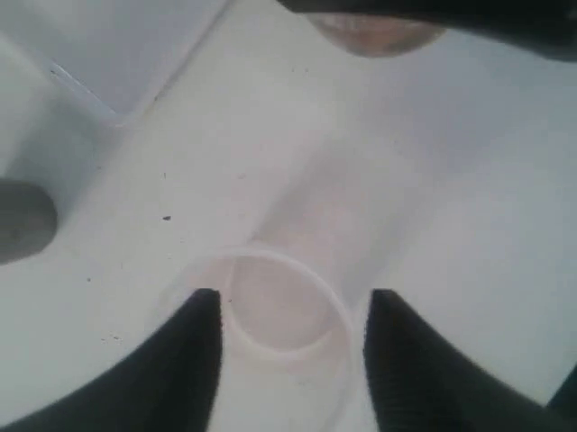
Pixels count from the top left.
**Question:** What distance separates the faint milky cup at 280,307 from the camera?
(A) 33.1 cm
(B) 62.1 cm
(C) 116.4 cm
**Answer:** (A)

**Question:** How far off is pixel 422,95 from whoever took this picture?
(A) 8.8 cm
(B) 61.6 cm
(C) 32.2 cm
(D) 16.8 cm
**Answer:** (C)

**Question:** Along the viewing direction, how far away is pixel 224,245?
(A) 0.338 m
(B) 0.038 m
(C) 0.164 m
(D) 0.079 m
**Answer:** (A)

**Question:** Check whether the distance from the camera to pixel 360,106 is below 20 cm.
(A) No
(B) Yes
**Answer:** (A)

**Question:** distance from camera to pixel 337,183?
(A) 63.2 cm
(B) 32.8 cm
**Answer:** (B)

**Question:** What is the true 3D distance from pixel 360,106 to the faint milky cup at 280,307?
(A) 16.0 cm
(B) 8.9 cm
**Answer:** (A)

